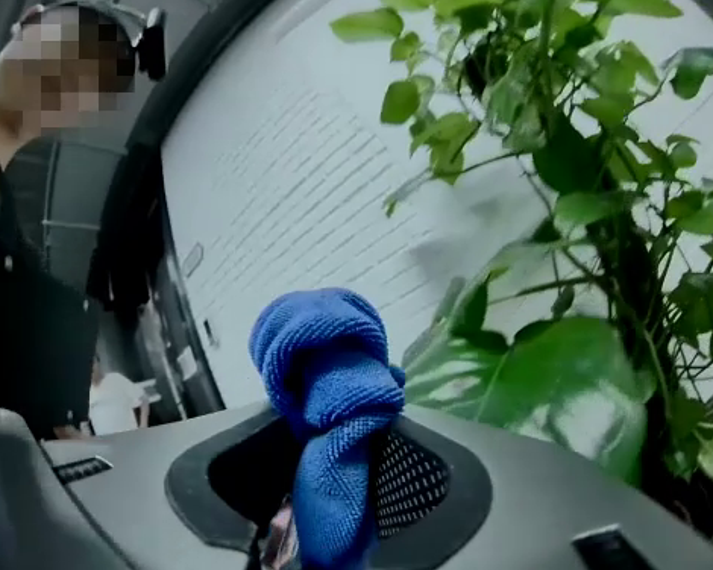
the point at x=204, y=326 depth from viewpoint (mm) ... 1202
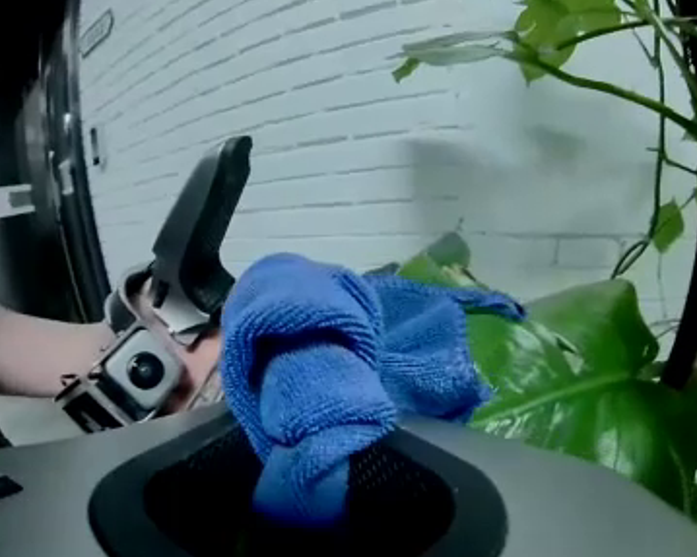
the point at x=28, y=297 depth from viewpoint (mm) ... 1742
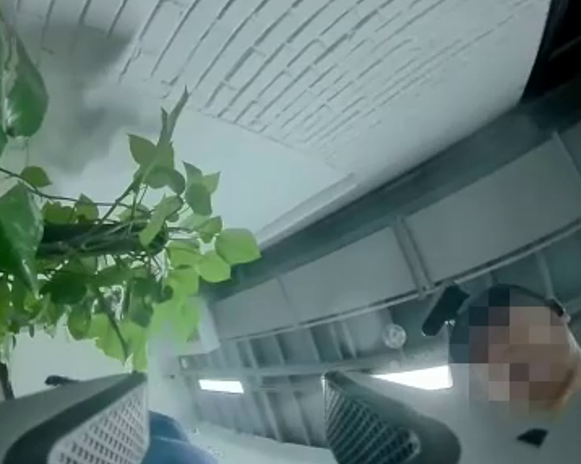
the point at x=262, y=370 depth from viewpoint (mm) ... 3261
